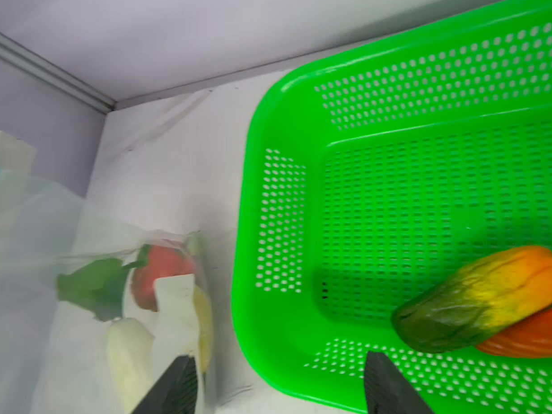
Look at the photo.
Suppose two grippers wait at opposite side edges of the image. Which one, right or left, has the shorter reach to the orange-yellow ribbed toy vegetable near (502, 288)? Right.
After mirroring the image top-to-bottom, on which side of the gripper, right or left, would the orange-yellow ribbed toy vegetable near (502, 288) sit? Right.
